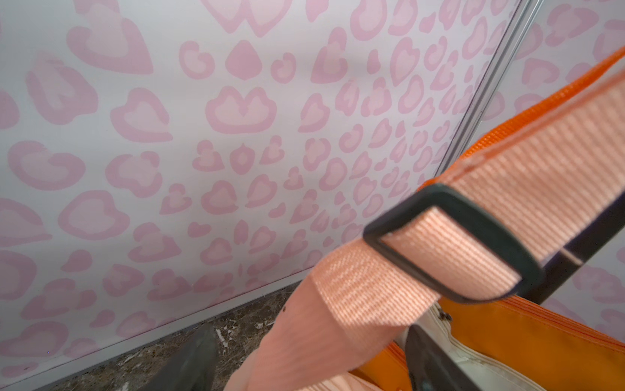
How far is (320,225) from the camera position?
58.8 centimetres

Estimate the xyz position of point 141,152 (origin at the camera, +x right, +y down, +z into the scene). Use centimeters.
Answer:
(-21.6, -5.1, 31.5)

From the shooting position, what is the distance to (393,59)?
44.9 cm

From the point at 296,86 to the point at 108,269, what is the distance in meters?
0.377

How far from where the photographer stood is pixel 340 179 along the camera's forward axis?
0.541m

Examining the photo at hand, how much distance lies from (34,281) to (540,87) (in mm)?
939

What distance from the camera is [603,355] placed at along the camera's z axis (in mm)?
266

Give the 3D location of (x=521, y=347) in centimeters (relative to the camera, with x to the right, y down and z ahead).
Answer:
(23.5, 15.9, 28.6)

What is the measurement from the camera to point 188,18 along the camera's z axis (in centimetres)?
27.4

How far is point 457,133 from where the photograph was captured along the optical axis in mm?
671

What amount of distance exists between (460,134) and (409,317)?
0.714 meters

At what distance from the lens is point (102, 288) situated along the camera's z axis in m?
0.377

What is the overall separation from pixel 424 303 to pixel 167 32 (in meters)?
0.334

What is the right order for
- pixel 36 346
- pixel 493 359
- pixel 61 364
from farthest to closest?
pixel 61 364 → pixel 36 346 → pixel 493 359

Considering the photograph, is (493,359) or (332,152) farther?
(332,152)

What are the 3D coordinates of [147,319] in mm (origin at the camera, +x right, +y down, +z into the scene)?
(-298, 209, 452)

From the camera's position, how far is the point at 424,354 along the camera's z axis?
8.2 cm

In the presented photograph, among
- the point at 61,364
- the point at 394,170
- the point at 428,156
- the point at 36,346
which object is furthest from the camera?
the point at 428,156

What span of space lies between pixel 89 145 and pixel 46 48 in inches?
3.62

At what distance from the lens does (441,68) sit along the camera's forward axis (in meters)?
0.522

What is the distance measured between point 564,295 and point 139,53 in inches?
35.13

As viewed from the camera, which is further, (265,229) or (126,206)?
(265,229)

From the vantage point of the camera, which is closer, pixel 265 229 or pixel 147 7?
pixel 147 7
